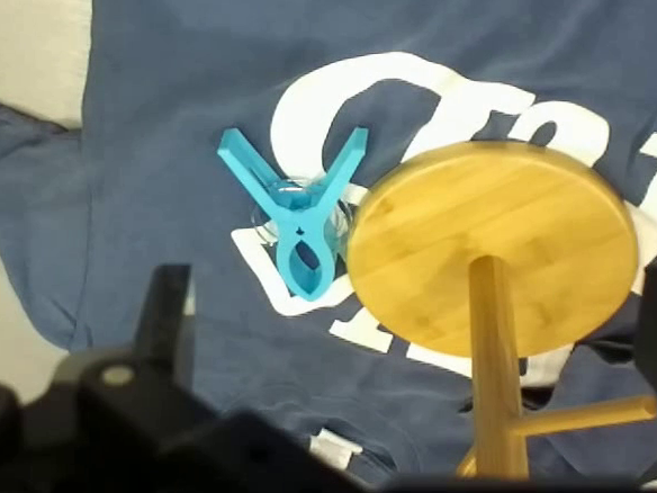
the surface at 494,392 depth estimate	41.0cm
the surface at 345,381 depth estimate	59.0cm
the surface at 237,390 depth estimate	61.2cm
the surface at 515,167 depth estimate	44.3cm
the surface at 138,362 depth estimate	11.8cm
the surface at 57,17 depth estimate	42.1cm
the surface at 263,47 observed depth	42.2cm
